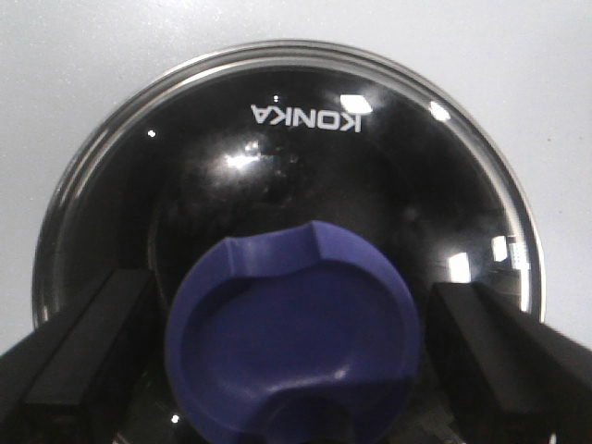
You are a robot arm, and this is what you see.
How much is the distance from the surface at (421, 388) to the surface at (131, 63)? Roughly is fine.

21 cm

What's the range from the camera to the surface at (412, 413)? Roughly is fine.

16 cm

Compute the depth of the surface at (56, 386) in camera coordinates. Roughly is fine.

8 cm

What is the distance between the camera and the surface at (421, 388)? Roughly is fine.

16 cm

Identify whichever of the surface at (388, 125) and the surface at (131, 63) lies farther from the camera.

The surface at (131, 63)

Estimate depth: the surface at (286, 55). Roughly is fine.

14 cm

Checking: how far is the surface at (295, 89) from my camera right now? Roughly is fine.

14 cm

